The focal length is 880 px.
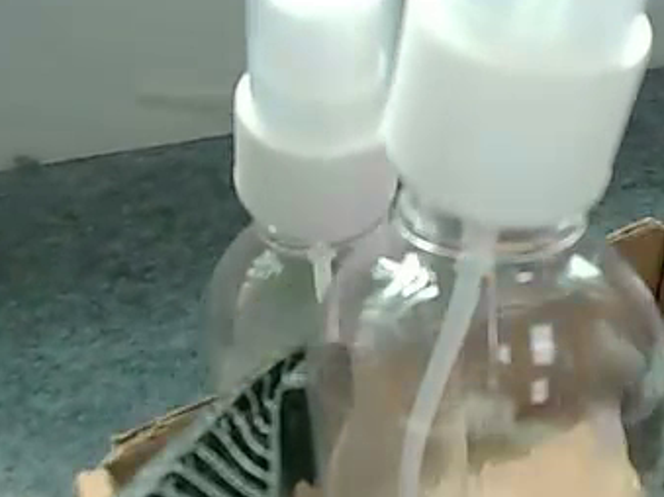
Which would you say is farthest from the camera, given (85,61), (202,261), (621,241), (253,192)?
(85,61)

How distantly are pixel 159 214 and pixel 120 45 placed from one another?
72 millimetres

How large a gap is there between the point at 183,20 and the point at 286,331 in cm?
24.1

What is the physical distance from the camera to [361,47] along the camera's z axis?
104 mm

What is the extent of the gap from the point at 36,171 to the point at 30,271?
6.8 centimetres

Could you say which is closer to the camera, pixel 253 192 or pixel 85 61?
pixel 253 192

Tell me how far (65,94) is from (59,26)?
2.8cm

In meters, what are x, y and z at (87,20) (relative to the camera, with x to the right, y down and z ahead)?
(-0.090, -0.085, 0.343)

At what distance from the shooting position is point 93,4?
1.113 ft

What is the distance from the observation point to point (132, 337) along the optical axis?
10.79 inches

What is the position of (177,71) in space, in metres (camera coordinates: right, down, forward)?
(-0.060, -0.070, 0.359)

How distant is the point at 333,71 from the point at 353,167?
16mm

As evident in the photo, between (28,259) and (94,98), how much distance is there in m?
0.08

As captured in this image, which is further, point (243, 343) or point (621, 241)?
point (621, 241)

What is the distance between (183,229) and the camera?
31.7 cm

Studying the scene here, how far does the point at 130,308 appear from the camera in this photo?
0.29m

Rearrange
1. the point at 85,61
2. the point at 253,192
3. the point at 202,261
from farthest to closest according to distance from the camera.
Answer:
the point at 85,61 → the point at 202,261 → the point at 253,192

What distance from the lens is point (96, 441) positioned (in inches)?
9.51

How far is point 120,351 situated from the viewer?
270 millimetres

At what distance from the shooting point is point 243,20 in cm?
35.0

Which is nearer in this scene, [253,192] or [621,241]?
[253,192]

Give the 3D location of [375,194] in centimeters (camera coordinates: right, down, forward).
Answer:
(0.6, -0.8, 12.4)

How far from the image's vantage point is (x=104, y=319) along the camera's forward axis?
28.2 cm
